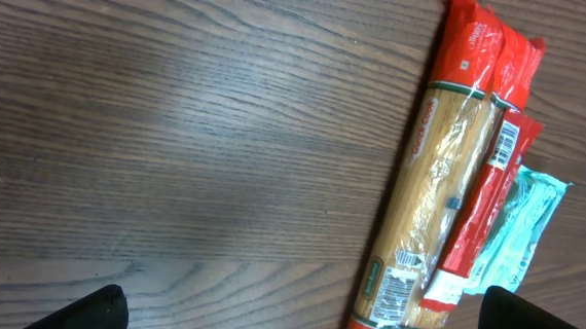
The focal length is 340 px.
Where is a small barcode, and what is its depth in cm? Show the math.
Position in the image: (506, 143)
Edge pixels: (497, 166), (512, 124)
Span in pixels = sqrt((512 - 497)**2 + (166 - 124)**2) = 45 px
True span ~ 3.2 cm
Depth = focal length * true span / span in pixels = 340 * 3.2 / 45 = 24.2 cm
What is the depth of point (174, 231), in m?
0.21
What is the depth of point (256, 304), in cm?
24.0
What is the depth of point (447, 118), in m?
0.23
